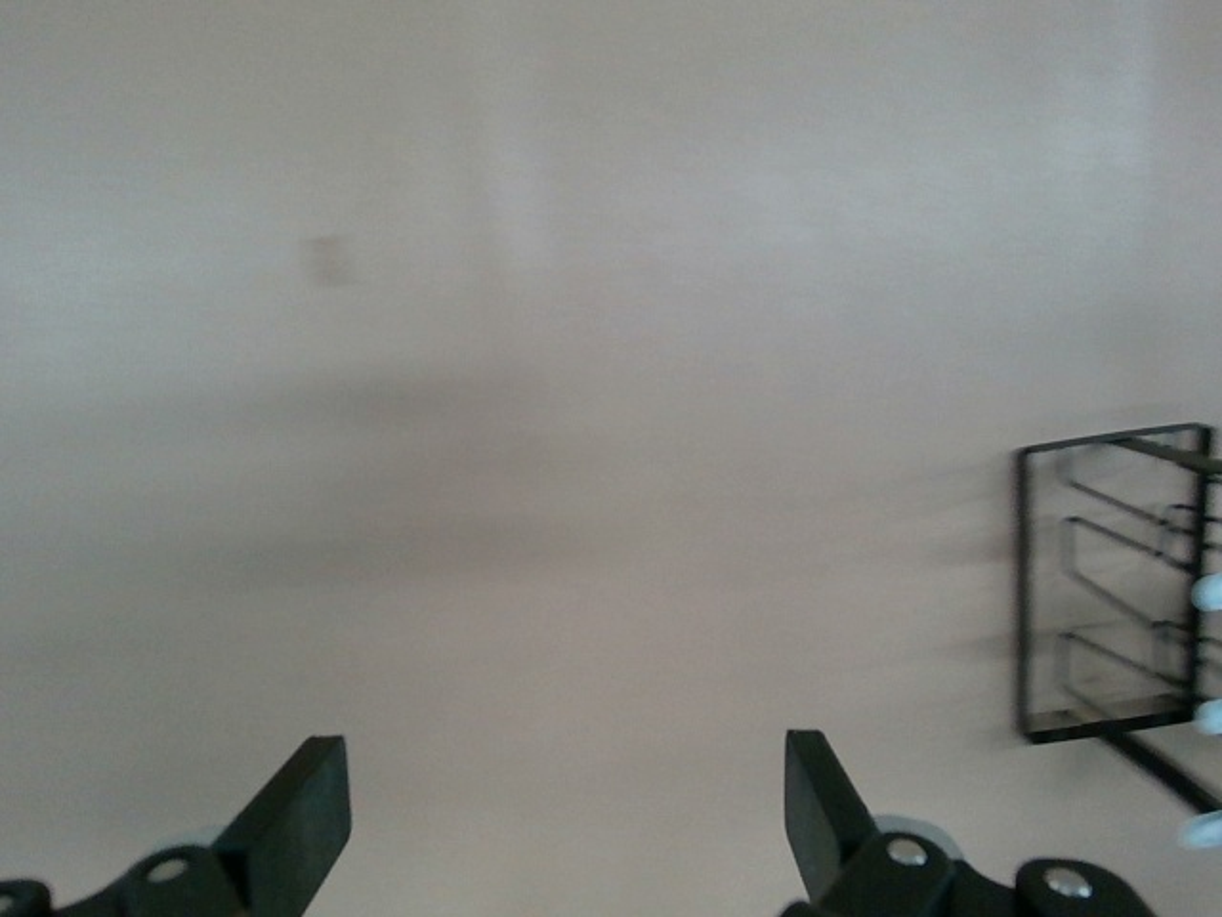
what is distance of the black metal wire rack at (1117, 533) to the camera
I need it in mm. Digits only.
516
